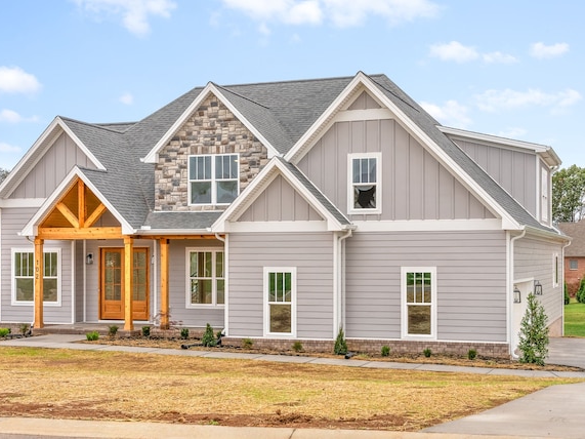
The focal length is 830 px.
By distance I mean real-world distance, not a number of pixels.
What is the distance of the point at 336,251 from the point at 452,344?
12.1 ft

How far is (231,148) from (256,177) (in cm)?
300

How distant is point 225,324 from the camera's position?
22.3 meters

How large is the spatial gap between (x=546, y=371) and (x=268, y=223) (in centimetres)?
779

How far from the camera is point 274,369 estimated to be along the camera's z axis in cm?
1795

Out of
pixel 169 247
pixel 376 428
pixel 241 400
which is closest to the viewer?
pixel 376 428

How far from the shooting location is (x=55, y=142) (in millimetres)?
26242

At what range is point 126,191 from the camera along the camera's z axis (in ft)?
82.8

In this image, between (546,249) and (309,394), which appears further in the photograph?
(546,249)

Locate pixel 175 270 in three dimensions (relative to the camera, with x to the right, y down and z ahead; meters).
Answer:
(-3.58, 1.55, 25.46)

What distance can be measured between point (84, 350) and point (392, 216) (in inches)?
341

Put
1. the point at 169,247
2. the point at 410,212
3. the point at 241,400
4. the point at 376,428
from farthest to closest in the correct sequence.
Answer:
the point at 169,247 → the point at 410,212 → the point at 241,400 → the point at 376,428

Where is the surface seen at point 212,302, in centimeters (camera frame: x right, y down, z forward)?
(-241, 249, 2507)

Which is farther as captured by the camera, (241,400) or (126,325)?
(126,325)

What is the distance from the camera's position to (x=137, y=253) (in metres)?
26.1

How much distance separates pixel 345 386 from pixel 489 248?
8086 millimetres

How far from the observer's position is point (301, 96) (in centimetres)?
2819

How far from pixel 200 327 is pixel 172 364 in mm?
6188

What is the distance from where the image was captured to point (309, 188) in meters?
22.0

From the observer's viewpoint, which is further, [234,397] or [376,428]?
[234,397]

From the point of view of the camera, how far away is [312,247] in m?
21.4

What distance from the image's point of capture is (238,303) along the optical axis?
22266 mm

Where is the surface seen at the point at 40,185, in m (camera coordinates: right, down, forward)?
(-8.00, -1.09, 26.35)
